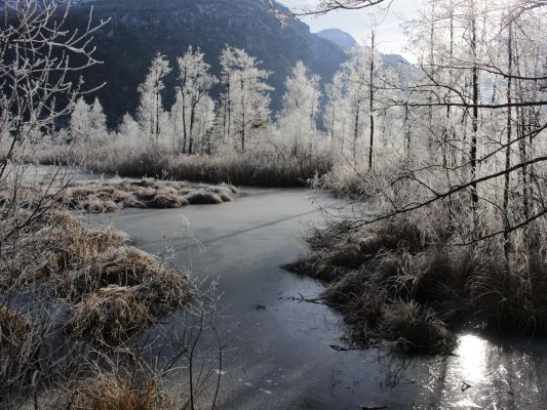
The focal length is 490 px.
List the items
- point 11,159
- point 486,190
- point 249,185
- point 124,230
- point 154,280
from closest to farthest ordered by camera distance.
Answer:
point 11,159 < point 154,280 < point 486,190 < point 124,230 < point 249,185

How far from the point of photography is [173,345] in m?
3.71

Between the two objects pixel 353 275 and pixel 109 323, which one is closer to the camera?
pixel 109 323

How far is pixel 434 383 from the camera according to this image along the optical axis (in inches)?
125

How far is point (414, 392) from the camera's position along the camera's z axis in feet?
10.1

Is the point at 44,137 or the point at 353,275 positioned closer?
the point at 44,137

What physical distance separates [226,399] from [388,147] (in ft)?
34.8

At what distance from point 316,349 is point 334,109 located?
95.6 ft

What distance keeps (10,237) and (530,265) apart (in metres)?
4.19

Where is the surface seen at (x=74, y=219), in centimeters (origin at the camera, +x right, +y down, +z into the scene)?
(-257, 19, 637)

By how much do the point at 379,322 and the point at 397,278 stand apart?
797 mm

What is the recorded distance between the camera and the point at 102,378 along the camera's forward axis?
2651 mm

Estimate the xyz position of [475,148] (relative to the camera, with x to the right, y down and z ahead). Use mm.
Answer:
(2556, -721, 6093)

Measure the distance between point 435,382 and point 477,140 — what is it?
3200 millimetres

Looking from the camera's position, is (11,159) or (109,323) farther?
(109,323)

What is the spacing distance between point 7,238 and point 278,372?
1899 millimetres

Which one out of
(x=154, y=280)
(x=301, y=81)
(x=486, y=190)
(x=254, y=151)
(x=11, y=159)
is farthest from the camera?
(x=301, y=81)

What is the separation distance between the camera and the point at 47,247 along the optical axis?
2603 mm

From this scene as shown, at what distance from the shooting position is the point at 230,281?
543 cm

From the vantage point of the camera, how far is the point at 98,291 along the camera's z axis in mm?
4355

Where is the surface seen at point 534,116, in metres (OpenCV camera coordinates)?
(2.10, -0.71, 3.86)

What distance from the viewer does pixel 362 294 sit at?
4649 mm

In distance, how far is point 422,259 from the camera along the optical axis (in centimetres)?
520
